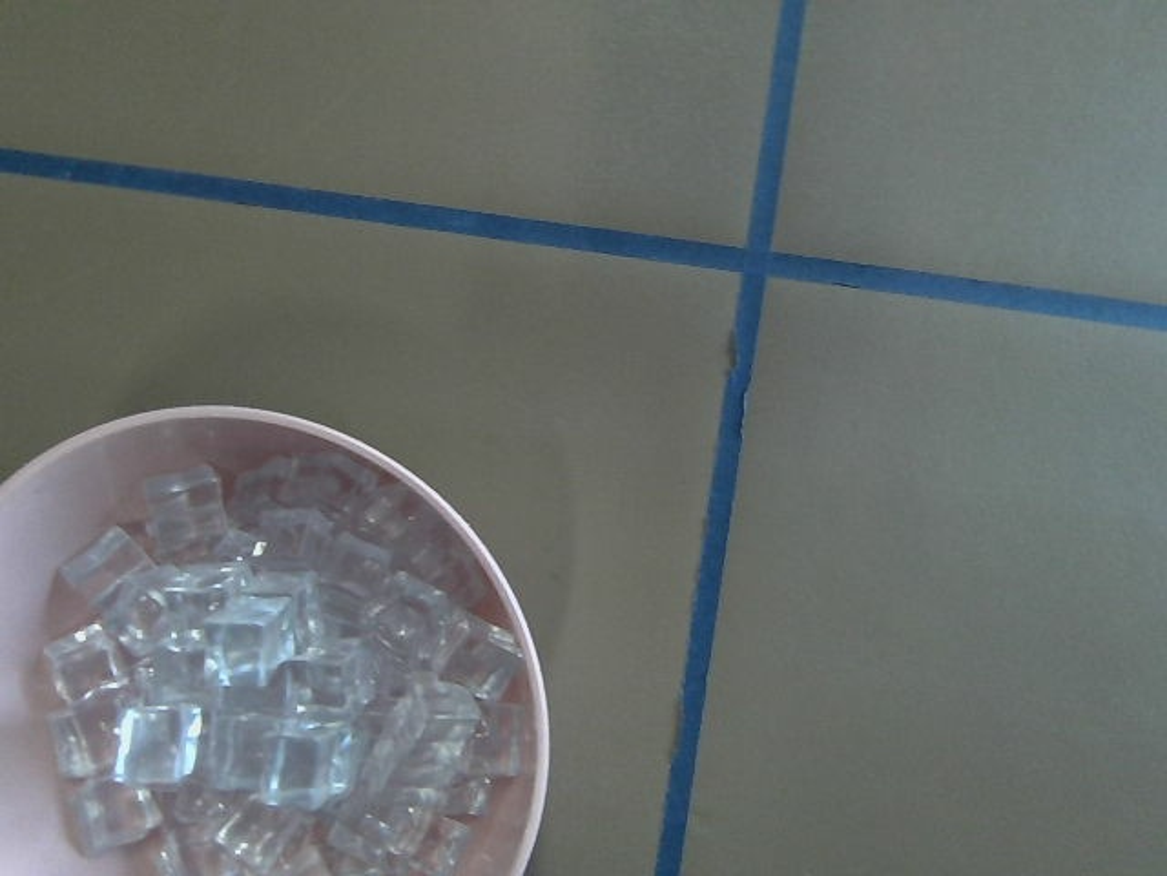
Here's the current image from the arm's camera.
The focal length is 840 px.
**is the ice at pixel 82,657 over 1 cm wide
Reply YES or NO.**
YES.

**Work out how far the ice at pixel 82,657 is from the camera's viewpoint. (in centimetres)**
Approximately 30.3 cm.

